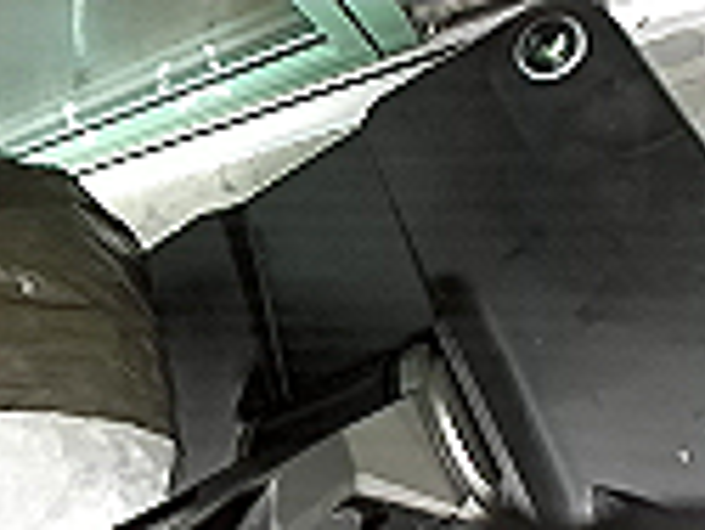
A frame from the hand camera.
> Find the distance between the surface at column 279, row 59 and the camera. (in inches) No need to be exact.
Somewhere near 30 in.
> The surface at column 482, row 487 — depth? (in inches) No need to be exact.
13 in, roughly.
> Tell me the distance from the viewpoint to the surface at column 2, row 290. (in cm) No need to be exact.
32 cm or so.
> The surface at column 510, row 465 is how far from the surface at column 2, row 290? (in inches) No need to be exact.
roughly 14 in
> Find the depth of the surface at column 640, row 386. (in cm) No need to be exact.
It's 35 cm away.
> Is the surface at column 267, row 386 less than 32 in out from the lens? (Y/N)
Y
